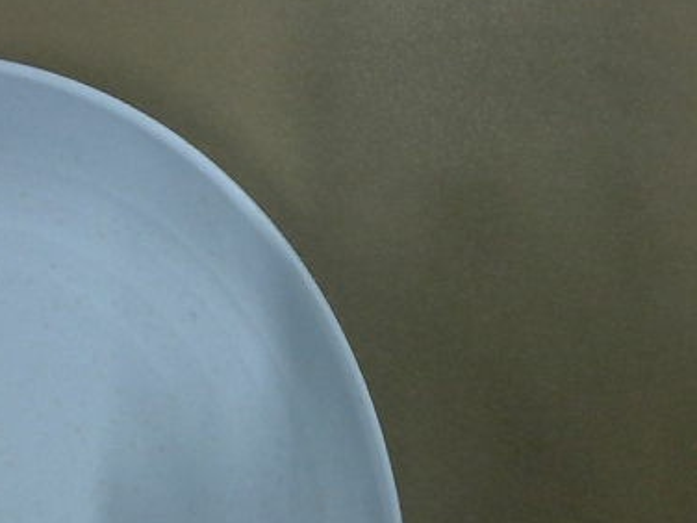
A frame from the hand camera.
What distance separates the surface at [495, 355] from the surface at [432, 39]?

About 7.7 cm apart.

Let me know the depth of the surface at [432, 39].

Roughly 20.6 cm from the viewpoint.

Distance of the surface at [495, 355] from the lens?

Somewhere near 18.9 cm.

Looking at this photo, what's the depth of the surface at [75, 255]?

19.6 cm or so.

